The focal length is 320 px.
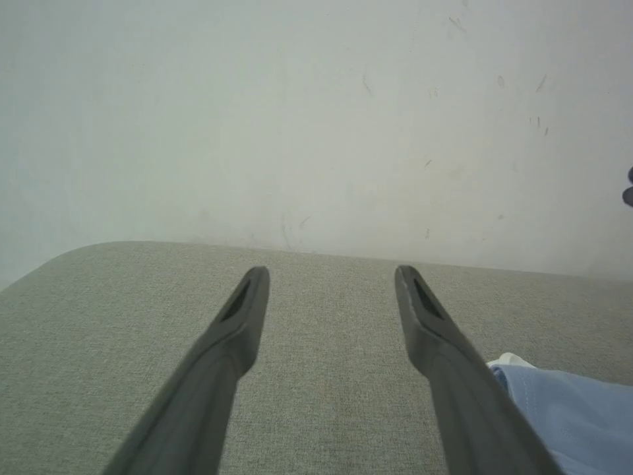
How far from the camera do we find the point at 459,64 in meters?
0.452

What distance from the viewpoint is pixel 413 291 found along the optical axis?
9.0 centimetres

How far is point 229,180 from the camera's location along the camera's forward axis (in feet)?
1.875

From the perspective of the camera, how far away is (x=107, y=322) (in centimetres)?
31.6

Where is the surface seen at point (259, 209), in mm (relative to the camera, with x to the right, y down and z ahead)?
(-102, -50, 593)

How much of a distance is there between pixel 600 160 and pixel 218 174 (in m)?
0.648

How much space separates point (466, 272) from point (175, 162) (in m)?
0.494

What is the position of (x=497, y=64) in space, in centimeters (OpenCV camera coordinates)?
(26.6, -25.5, 44.7)

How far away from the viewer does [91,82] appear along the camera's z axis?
1.686ft

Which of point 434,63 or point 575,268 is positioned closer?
point 434,63

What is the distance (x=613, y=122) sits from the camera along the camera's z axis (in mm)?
465

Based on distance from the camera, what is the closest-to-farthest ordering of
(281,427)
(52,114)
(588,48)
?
(281,427), (588,48), (52,114)

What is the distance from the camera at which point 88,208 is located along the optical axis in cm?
62.2

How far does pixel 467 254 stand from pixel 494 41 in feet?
1.167

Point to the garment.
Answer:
(616, 415)

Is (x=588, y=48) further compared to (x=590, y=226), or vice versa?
(x=590, y=226)

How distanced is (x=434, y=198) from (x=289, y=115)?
28.0 cm

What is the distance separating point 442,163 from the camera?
52.2 cm
